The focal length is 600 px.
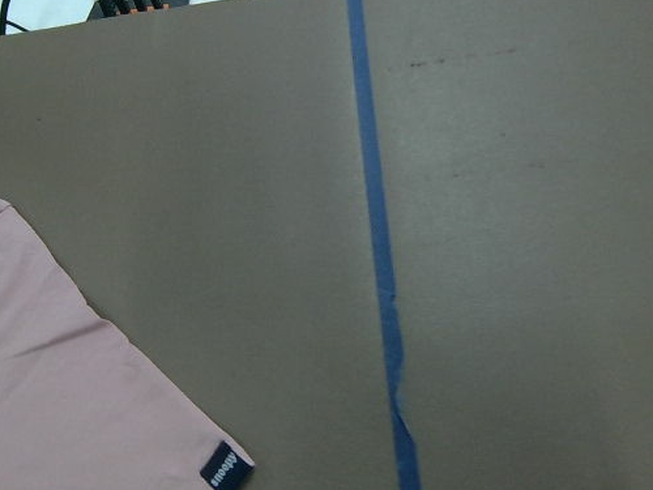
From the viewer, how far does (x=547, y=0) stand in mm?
378

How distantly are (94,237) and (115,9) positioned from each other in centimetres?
24.5

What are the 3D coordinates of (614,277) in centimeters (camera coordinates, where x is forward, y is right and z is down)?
(31.0, 14.5, 1.6)

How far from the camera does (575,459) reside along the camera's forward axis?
0.281m

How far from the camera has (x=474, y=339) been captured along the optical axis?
0.306 meters

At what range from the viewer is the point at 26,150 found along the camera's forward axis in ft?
1.246

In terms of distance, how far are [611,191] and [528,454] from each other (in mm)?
145

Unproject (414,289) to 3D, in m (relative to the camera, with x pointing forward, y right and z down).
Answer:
(0.319, 0.046, 0.023)

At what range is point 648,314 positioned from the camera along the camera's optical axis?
30.2 centimetres

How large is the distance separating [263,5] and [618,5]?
0.224m

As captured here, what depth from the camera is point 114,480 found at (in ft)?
0.982

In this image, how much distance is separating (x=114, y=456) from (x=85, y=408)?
30 millimetres

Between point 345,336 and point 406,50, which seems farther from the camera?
point 406,50

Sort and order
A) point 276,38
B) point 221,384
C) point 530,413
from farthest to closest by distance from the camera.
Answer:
point 276,38 > point 221,384 > point 530,413

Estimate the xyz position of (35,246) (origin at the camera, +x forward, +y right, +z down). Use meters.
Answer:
(0.353, -0.172, 0.001)

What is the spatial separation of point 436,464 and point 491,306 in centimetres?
8.2

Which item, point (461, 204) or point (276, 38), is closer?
point (461, 204)

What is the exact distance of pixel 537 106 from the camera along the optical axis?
35.1cm

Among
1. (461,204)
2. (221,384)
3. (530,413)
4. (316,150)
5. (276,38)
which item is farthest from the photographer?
(276,38)

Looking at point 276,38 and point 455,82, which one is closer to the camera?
point 455,82

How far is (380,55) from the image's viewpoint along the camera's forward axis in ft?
1.235

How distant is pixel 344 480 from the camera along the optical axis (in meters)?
0.288

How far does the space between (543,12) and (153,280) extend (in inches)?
11.27
